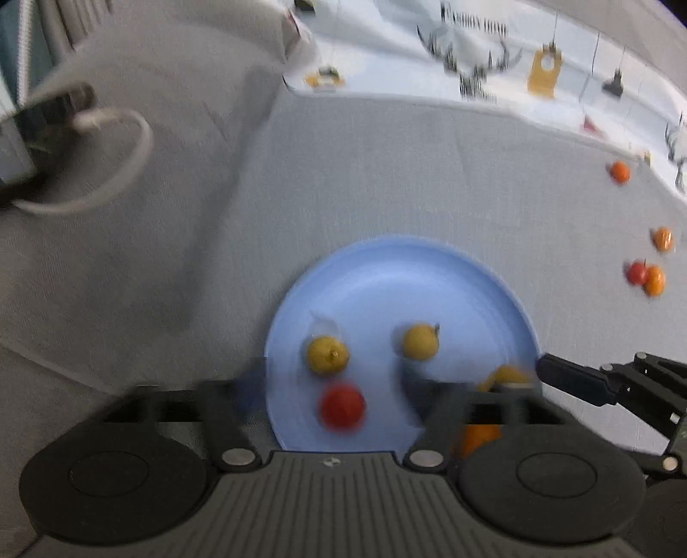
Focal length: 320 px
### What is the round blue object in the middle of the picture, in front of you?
It is a plate with small tomato-like items on it.

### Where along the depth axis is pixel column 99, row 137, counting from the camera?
~113 mm

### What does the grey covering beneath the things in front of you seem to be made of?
It seems to be made of fabric.

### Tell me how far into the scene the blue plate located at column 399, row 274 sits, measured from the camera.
~243 mm

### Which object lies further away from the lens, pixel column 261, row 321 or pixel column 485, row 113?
pixel column 485, row 113

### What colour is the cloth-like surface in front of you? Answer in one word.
Grey

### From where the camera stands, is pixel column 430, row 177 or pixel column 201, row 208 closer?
pixel column 201, row 208

